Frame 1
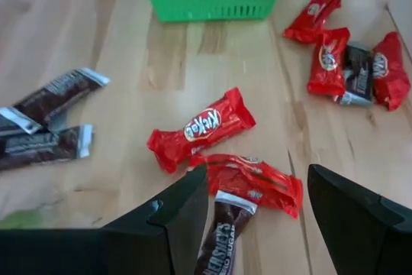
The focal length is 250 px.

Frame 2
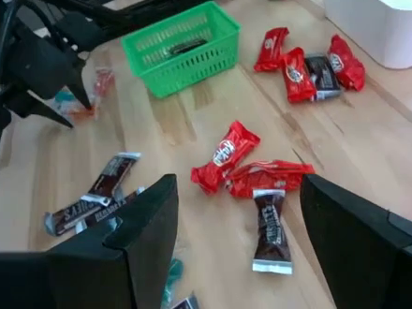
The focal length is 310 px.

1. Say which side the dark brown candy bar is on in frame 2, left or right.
right
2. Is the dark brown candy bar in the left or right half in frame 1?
left
